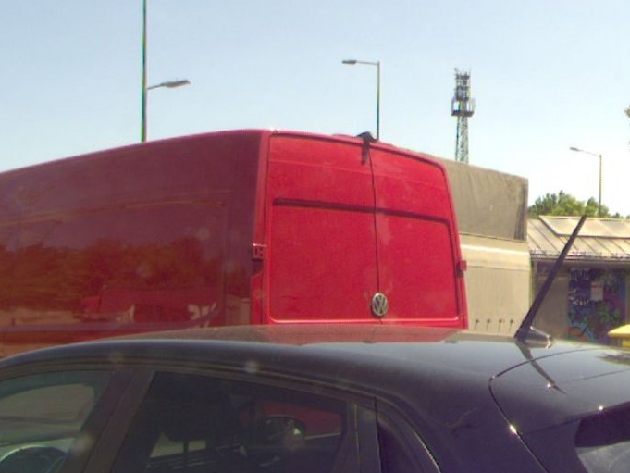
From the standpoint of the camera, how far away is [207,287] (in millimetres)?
5368

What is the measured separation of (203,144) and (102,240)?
3.52 feet

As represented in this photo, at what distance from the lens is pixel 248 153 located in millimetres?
5330

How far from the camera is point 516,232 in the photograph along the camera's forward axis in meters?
9.30

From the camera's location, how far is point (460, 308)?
6.15 meters

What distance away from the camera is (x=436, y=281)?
19.6 ft

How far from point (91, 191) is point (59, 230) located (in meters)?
0.44

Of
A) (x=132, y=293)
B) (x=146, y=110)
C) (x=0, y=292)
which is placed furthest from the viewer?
(x=146, y=110)

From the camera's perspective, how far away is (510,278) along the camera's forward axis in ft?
29.8

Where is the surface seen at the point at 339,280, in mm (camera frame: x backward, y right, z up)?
(-5417, 147, -243)

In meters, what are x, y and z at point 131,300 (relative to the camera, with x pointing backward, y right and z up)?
(-5.89, -1.06, -0.38)

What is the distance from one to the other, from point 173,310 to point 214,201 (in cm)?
66

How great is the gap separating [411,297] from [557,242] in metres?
23.6

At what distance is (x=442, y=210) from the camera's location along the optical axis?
613 cm

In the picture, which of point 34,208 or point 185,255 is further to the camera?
point 34,208

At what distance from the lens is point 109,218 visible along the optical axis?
6234 millimetres

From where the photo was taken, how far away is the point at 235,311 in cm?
513

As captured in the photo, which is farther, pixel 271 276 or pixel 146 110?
pixel 146 110

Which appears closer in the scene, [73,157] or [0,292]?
[73,157]

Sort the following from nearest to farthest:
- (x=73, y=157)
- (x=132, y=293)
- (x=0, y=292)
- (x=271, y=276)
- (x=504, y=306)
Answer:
(x=271, y=276)
(x=132, y=293)
(x=73, y=157)
(x=0, y=292)
(x=504, y=306)

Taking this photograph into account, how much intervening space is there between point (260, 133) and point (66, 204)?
1953 mm

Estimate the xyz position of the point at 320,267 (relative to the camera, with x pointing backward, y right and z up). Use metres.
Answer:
(-5.35, 0.04, -0.17)

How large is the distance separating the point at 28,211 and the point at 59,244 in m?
0.54
